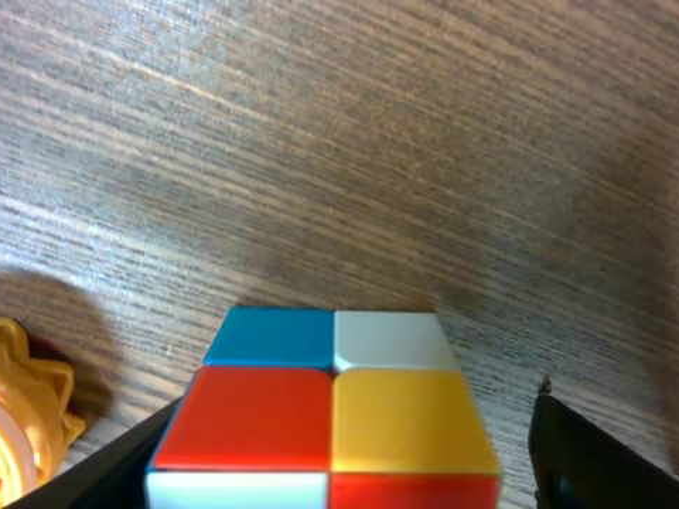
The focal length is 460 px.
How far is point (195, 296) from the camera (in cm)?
10.4
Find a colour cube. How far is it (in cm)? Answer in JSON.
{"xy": [328, 422], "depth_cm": 7.1}
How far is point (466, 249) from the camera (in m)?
0.10
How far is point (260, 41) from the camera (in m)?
0.09
